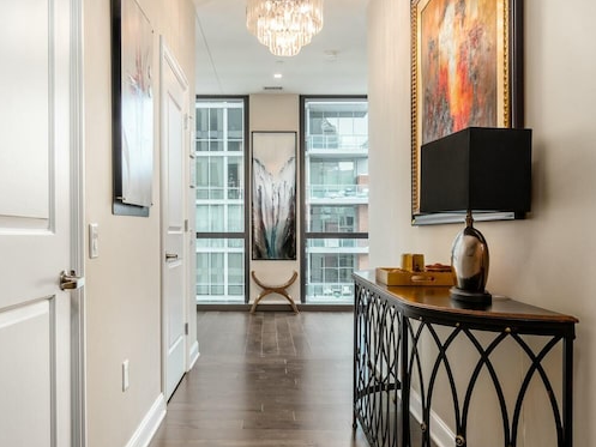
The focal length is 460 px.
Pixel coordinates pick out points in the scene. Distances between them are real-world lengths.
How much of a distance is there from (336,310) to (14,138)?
17.2 ft

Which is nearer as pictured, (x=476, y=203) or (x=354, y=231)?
(x=476, y=203)

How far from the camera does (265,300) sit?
606 cm

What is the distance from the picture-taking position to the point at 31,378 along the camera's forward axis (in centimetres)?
120

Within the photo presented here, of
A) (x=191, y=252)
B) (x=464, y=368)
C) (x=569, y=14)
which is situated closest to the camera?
(x=569, y=14)

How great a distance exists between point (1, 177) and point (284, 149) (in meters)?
5.18

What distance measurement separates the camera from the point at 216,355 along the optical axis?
3859 mm

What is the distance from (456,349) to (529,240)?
79cm

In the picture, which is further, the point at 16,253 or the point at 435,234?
the point at 435,234

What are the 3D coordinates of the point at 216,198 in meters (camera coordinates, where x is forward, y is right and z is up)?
(6.23, -1.12, 0.34)

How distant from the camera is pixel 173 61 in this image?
299 centimetres

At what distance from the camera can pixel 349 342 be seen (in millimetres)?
4372

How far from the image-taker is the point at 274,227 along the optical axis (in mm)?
6062

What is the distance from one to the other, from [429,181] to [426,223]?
74cm

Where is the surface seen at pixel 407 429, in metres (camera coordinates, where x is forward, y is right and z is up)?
(1.54, 0.36, -0.69)

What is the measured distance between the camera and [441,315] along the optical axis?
1.41m

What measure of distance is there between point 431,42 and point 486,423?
1780mm

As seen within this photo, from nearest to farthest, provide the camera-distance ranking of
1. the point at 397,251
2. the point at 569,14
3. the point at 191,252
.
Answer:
the point at 569,14 < the point at 397,251 < the point at 191,252

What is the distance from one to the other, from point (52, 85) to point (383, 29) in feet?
8.65

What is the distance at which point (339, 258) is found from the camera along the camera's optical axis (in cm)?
622

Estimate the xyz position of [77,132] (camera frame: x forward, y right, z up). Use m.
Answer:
(1.48, -0.72, 0.30)

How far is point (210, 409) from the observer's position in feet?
8.85

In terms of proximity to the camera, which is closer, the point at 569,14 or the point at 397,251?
the point at 569,14
